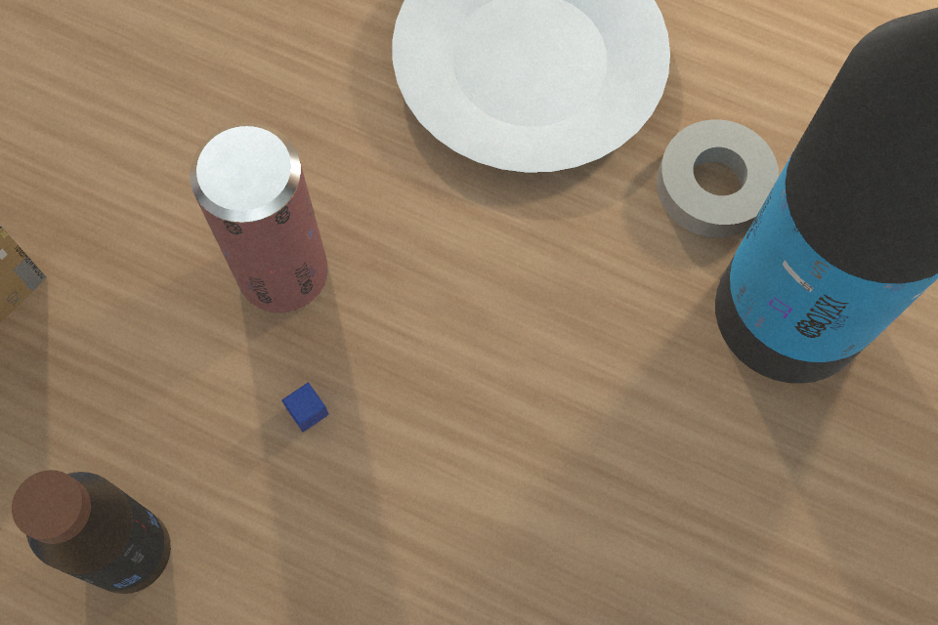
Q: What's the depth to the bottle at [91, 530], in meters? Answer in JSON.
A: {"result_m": 0.521}
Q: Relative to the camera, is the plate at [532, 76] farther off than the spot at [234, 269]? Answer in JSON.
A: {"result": true}
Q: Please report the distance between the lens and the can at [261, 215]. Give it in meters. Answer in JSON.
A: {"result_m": 0.552}
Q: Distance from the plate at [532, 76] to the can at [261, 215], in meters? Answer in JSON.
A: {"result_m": 0.243}
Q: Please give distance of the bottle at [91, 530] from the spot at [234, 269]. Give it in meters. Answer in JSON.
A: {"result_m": 0.163}
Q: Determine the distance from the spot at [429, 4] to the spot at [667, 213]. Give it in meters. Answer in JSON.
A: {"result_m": 0.199}
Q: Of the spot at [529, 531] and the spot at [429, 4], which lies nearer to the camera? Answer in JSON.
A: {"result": "spot at [529, 531]"}
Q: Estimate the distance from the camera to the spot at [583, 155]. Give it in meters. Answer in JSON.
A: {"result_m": 0.694}
